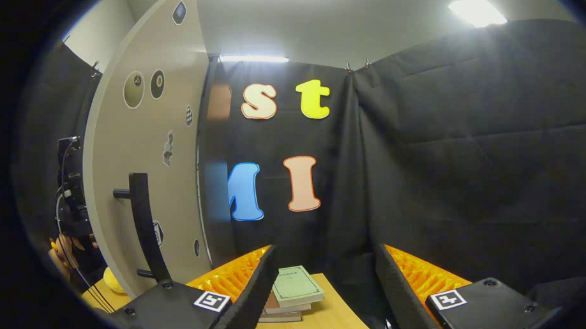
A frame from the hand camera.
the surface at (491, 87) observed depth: 38.7 centimeters.
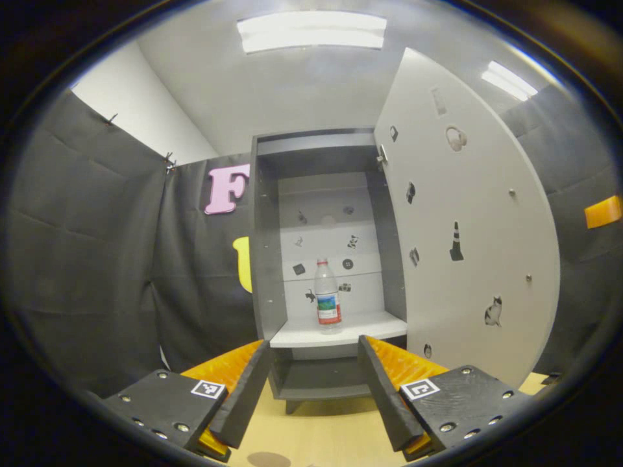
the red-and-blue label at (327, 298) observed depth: 50.6 centimeters.
